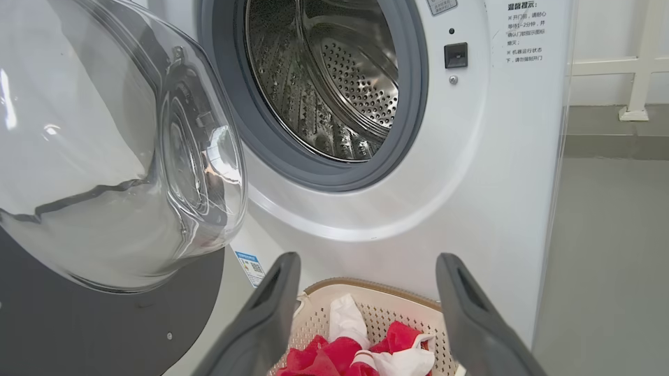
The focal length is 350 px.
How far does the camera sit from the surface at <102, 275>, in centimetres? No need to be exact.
28cm
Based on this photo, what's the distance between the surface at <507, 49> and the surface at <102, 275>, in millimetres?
378mm
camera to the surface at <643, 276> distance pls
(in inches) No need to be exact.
22in
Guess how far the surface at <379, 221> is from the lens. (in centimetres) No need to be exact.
49cm
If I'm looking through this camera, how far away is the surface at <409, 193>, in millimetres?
438mm
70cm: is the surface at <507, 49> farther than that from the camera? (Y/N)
N
